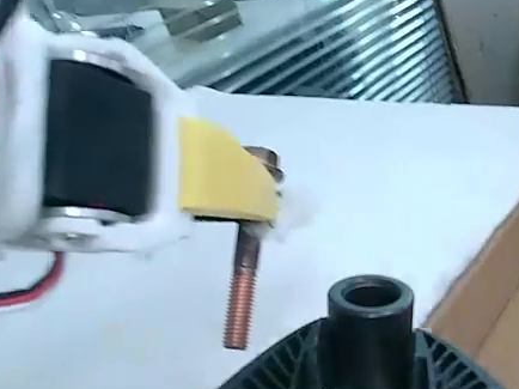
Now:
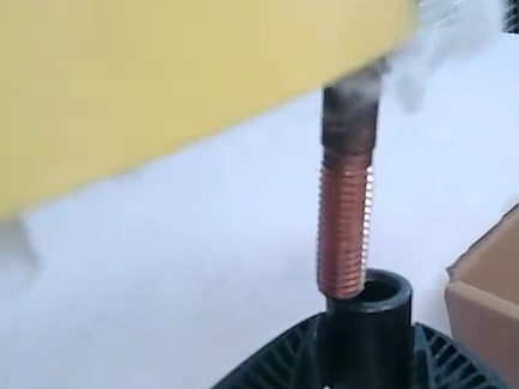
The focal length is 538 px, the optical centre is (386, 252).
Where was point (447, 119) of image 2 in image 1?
[382, 196]
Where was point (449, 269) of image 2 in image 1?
hidden
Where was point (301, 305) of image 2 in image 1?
out of view
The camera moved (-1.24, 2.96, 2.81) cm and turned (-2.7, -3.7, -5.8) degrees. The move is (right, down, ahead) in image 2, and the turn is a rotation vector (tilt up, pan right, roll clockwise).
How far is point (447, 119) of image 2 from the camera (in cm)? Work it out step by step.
In image 1: (382, 196)
Lens distortion: small
With the camera's turn undone = (382, 196) rotated by (2.7, 3.7, 5.8) degrees = (424, 172)
Shift in y = 172 − 119 = 53 px
Pixels from centre = 172 − 252 = -80 px
Depth = (focal length × move down − pixels from centre × move ahead) / shift = (538 × 2.96 − (-80) × 2.81) / 53 = (1592.48 − (-224.8)) / 53 = 1817.28 / 53 = 34.3 cm
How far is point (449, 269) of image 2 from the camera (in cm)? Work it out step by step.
In image 1: hidden, so can't triangulate
Estimated depth ≈ 16.6 cm
